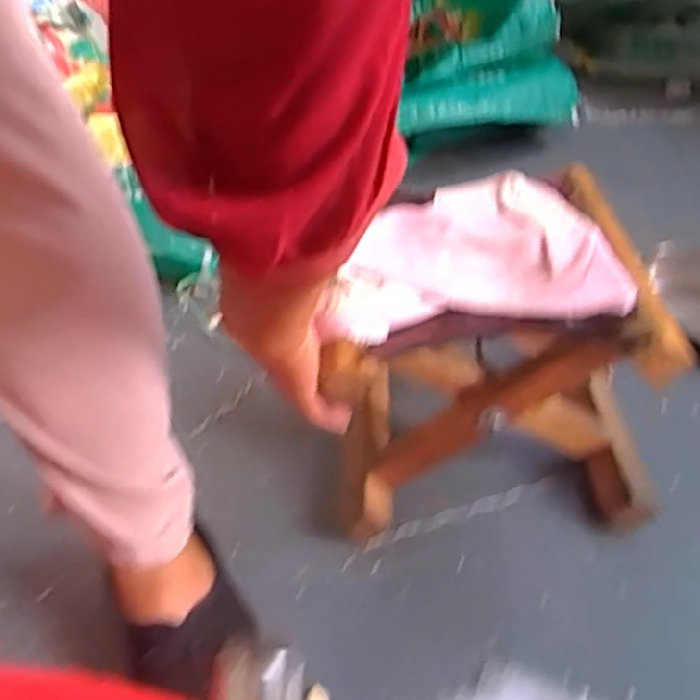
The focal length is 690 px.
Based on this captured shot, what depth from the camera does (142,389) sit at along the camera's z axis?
0.442 meters

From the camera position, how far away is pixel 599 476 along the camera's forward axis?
583 millimetres

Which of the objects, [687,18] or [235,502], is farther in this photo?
[687,18]

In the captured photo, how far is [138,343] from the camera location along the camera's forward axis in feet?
1.395

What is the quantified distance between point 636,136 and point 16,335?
3.476ft

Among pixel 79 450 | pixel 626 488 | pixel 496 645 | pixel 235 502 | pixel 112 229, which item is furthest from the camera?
pixel 235 502

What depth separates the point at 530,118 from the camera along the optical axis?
1.065 meters

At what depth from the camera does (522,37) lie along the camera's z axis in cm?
105.9

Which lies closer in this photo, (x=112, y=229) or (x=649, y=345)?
(x=112, y=229)

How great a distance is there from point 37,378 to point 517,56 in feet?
3.058

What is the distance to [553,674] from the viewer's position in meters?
0.475

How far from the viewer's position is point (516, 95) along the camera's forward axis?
3.522 ft

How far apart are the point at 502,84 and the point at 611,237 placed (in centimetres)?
61.6

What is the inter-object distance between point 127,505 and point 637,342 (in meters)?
0.362

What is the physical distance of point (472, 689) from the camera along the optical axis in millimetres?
470

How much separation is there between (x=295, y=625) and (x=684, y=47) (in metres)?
1.202

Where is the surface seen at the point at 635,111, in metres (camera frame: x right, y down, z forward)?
(0.480, -0.402, 1.147)

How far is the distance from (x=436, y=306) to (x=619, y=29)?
103.2 centimetres

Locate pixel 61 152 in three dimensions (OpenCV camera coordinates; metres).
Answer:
(-0.147, -0.100, 0.349)

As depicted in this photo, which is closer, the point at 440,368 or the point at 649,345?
the point at 649,345

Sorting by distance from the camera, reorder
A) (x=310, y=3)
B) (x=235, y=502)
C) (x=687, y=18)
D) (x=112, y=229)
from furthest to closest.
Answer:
(x=687, y=18), (x=235, y=502), (x=112, y=229), (x=310, y=3)

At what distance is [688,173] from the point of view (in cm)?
108.7

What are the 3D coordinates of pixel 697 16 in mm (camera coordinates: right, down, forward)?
(602, -577, 1174)
